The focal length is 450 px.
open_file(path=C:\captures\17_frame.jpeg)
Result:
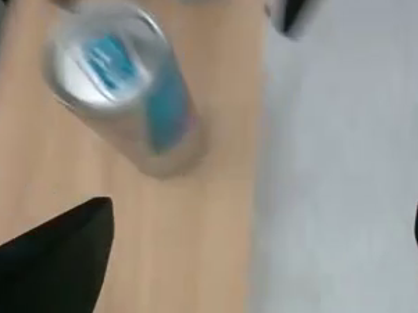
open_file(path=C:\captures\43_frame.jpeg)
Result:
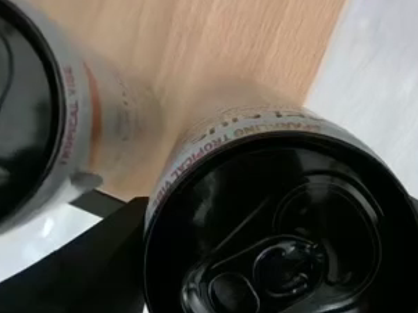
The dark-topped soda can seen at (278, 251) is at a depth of 86 mm.
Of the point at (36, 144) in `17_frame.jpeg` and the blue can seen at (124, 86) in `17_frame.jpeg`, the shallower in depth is the blue can seen at (124, 86) in `17_frame.jpeg`.
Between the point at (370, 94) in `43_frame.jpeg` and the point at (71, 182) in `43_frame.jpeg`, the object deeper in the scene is the point at (370, 94) in `43_frame.jpeg`.
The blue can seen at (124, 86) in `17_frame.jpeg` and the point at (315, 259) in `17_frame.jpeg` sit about 300 mm from each other.
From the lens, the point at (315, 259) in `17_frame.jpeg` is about 420 mm away.
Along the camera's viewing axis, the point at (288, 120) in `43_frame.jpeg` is 91 mm out.
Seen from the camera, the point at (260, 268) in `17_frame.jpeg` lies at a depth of 424 mm.
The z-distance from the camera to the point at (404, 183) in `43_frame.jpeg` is 385 mm.
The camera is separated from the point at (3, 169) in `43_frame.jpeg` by 86 mm.
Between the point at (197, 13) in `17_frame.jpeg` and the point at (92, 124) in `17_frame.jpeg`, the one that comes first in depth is the point at (92, 124) in `17_frame.jpeg`.
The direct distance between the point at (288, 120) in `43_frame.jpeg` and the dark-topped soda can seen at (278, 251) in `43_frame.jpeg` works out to 26 mm.
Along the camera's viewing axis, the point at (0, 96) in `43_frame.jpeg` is 85 mm out.
